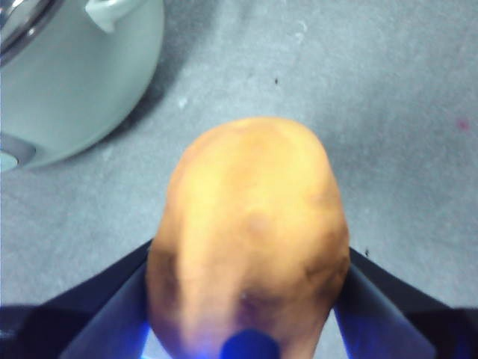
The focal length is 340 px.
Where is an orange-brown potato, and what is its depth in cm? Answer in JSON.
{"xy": [249, 250], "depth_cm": 7.9}
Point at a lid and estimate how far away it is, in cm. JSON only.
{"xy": [19, 14], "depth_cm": 17.0}
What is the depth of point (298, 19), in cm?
31.4
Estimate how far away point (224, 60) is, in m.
0.314
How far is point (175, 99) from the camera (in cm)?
31.1
